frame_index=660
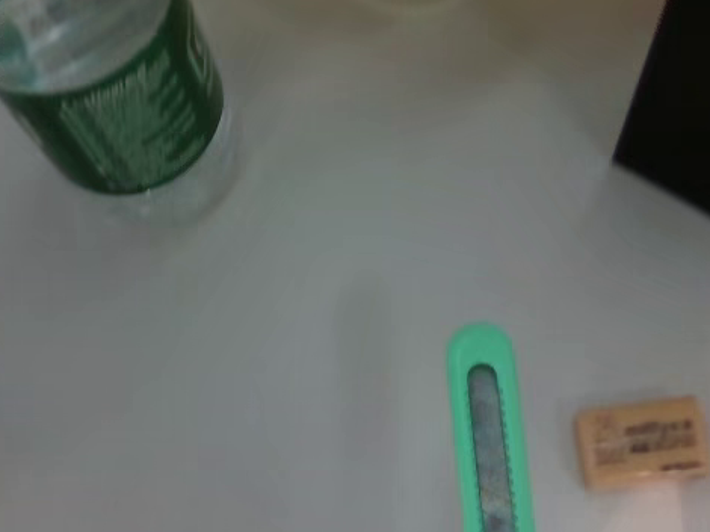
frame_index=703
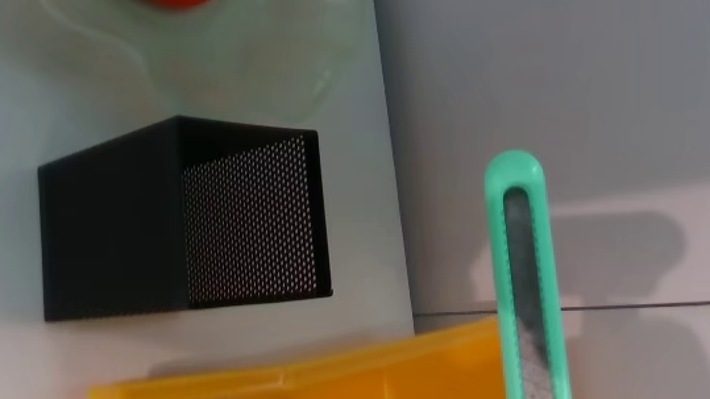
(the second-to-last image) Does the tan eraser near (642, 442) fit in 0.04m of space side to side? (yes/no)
Yes.

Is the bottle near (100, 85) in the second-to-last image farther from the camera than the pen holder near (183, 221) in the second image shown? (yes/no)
No.

